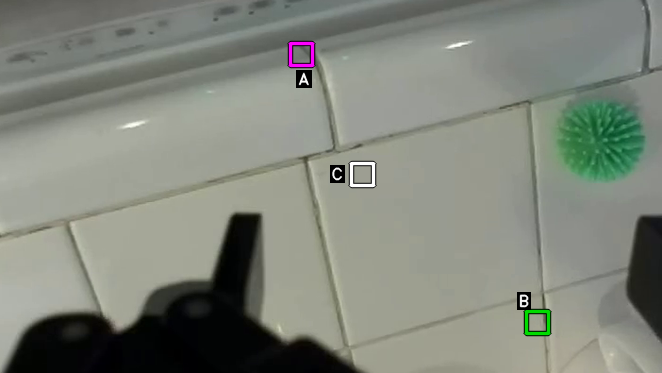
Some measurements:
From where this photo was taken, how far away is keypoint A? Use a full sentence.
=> Keypoint A lies at roughly 31 cm from the camera.
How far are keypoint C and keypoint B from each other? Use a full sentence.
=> The Euclidean distance from keypoint C to keypoint B measures 14 cm.
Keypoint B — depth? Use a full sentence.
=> Keypoint B has a depth from the camera of 39 cm.
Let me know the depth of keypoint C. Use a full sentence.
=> The distance between the lens and keypoint C is 33 cm.
